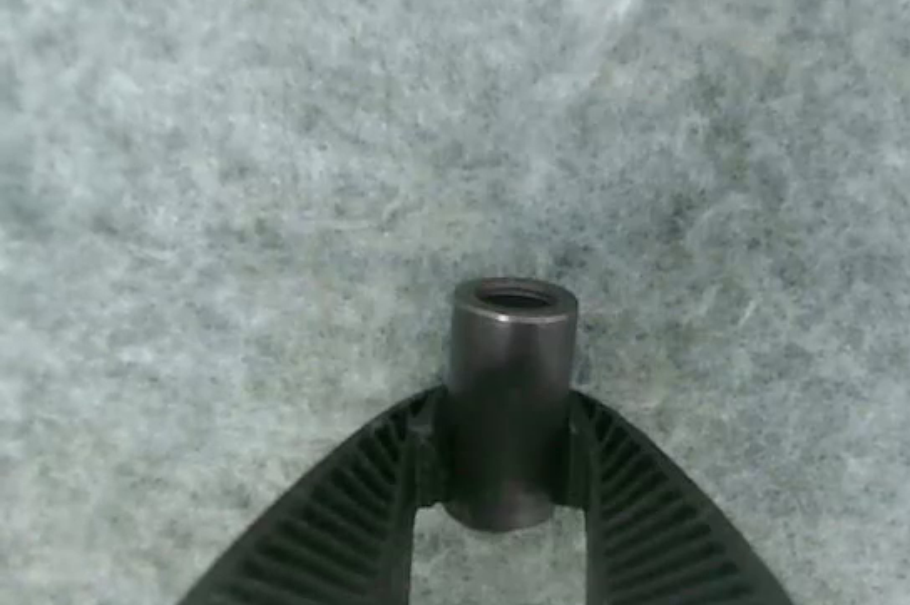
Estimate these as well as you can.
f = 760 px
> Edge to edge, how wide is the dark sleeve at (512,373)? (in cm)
~2.0 centimetres
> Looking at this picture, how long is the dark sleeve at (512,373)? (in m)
~0.042 metres
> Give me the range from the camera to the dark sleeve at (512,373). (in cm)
~11.4 centimetres
